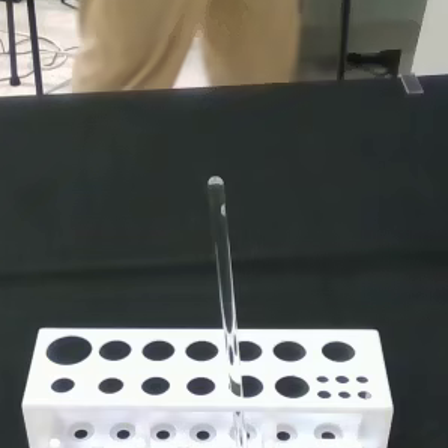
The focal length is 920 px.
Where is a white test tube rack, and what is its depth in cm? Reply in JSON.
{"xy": [130, 408], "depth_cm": 56.8}
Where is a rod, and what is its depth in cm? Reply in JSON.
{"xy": [217, 188], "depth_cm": 46.4}
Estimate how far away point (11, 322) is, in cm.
76.1
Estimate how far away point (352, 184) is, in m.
0.90
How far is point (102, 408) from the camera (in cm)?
56.8
